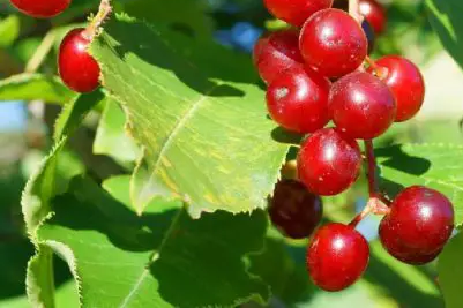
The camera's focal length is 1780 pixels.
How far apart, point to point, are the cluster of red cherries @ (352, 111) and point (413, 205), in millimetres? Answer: 15 mm
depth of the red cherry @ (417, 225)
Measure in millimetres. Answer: 228 mm
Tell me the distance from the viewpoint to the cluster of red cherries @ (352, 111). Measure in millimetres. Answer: 229 mm
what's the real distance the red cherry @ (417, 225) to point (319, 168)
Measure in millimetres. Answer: 15 mm
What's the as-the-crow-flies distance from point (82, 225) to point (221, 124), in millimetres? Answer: 32 mm
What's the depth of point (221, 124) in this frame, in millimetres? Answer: 243 mm
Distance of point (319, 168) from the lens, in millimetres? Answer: 230 mm
